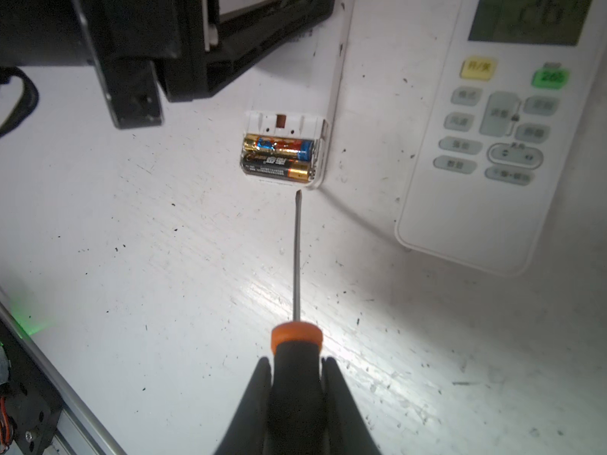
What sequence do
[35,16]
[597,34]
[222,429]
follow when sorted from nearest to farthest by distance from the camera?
[35,16], [597,34], [222,429]

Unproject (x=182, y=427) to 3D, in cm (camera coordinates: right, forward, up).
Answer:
(-9.2, 19.3, -14.2)

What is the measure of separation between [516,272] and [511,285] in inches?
0.73

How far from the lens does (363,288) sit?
0.145m

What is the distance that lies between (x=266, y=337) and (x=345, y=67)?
161 millimetres

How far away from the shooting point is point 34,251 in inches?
10.03

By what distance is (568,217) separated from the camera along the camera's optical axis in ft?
0.377

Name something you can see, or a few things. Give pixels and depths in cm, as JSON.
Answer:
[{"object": "open remote", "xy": [280, 122], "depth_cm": 14.2}, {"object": "speckled white table", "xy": [132, 256], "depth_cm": 20.7}, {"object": "face-up remote", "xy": [494, 150], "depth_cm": 10.9}]

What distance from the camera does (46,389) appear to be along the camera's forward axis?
0.243m

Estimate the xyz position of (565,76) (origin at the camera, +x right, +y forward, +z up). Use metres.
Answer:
(0.102, 0.101, 0.055)

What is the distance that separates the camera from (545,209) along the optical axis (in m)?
0.105

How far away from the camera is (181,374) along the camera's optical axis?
0.630 feet

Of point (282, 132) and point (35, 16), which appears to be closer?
point (35, 16)

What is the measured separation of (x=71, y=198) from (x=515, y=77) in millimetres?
329

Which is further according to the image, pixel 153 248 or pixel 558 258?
pixel 153 248

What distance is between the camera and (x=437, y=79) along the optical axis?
5.12 inches

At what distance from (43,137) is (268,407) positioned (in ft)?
1.076

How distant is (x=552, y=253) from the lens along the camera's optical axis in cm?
11.7
